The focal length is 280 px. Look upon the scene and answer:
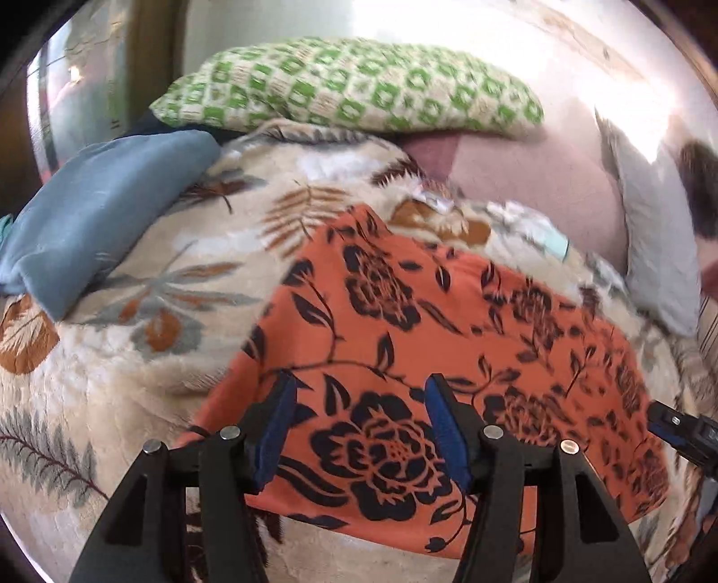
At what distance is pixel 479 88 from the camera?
0.949ft

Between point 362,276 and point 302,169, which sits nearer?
point 362,276

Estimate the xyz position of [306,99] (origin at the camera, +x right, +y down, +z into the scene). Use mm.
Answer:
(-77, -313, 321)

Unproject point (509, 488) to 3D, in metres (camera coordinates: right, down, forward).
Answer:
(0.038, 0.045, 0.050)

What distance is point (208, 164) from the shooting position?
31.0 cm

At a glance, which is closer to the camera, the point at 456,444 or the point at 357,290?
the point at 456,444

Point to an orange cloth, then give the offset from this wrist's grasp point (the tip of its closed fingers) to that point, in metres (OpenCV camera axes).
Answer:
(439, 314), offset (0.067, -0.030, 0.089)

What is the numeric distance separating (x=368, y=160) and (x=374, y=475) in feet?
1.36

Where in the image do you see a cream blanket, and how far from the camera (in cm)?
(148,251), 22.0 cm

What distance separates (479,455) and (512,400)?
13.1cm

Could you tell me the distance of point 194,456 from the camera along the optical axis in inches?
2.57

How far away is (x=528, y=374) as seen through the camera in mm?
190

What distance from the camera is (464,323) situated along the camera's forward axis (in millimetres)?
219

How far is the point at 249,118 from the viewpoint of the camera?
343mm

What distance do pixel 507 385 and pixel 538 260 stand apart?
0.947 feet

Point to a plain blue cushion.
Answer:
(94,211)

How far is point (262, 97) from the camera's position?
1.051ft

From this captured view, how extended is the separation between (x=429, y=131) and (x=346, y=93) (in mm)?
173

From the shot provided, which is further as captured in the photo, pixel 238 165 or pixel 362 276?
pixel 238 165

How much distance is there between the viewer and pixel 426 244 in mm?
268

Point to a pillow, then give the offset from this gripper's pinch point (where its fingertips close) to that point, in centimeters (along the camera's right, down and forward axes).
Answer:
(350,85), offset (-1.1, -36.1, 17.6)
